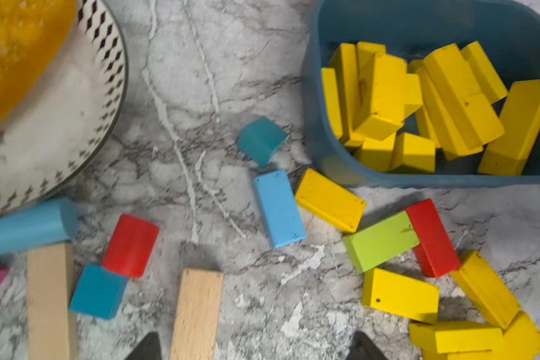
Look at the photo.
fingers to the yellow bar located at x=480, y=127 forward along the gripper's axis (cm):
17.5
fingertip centering move for the teal bin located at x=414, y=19 (cm):
right 15.5, up 9.4
end effector to the teal bin axial (cm):
24.6
tool tip to the pale wood block located at x=200, y=292 along axis (cm):
7.9
wrist cam up-down from the gripper's centerline to the yellow bar located at x=480, y=127 (cm):
up 1.8
